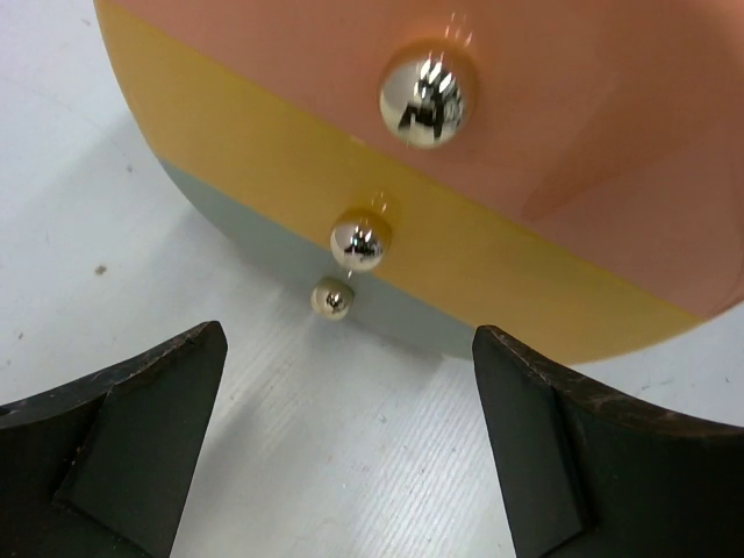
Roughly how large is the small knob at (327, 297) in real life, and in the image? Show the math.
Actual size ≈ 2.1 cm
Edges: (312, 291), (350, 307)
Size in pixels = √((350 − 312)² + (307 − 291)²) = 41 px
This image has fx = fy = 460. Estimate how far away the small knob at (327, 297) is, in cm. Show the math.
Distance = focal length × actual size ÷ size in pixels = 460 × 2.1 ÷ 41 = 23.6 cm
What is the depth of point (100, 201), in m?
0.293
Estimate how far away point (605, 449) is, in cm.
6.9
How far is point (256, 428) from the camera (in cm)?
26.6
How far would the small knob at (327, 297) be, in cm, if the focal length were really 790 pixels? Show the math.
Distance = focal length × actual size ÷ size in pixels = 790 × 2.1 ÷ 41 = 40.5 cm
